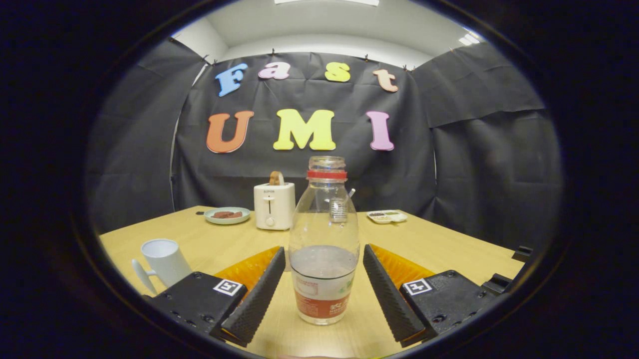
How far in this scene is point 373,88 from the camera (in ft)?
3.02

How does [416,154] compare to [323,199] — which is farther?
[416,154]

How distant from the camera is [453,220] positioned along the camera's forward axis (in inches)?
31.90

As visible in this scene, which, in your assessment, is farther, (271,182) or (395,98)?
(395,98)

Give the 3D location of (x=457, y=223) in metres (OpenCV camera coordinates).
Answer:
(0.865, 0.286, 0.777)

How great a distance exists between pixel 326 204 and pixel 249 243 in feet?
1.22

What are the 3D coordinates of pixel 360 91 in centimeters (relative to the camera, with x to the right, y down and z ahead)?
(24.2, -72.4, 91.6)

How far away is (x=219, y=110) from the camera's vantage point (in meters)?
0.81

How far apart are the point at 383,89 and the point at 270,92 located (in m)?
0.78

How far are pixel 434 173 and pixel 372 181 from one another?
0.49 metres

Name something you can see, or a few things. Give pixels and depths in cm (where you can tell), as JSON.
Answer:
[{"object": "wooden table", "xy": [439, 244], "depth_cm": 33.8}, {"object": "white toaster", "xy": [273, 206], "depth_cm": 47.4}, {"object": "clear plastic bottle", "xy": [323, 244]}, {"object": "small divided dish", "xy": [387, 215], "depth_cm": 60.4}, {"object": "white cup", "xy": [165, 260]}, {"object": "green plate", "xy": [227, 219], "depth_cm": 50.4}]

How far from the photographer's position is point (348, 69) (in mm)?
918

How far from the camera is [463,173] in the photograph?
0.76m

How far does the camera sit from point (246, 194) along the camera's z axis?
82.4 cm

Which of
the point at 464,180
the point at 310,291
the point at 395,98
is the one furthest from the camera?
the point at 395,98

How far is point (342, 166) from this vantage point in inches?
4.89

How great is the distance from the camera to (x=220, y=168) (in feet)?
2.65

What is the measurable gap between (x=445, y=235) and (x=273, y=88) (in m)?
1.25
